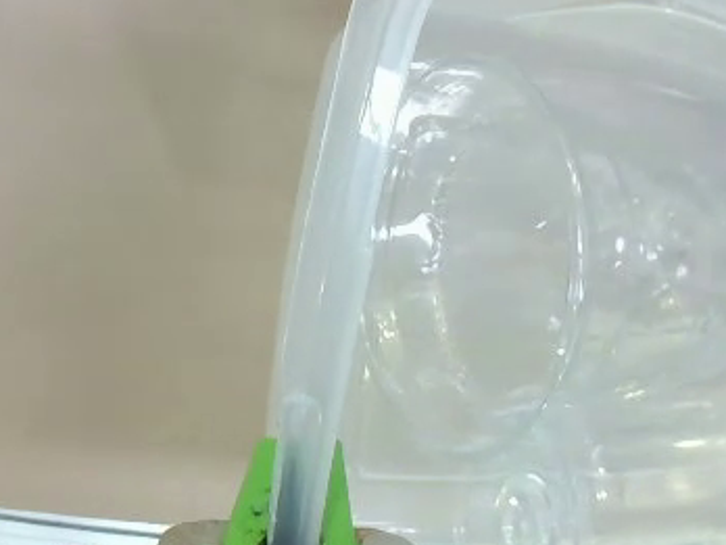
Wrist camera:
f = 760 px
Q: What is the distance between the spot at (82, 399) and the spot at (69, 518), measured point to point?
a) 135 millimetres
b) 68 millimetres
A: b) 68 millimetres
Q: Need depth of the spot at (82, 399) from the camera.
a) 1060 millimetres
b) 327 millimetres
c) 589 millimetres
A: b) 327 millimetres
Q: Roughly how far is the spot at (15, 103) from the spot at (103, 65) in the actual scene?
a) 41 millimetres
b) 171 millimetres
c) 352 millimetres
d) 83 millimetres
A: a) 41 millimetres
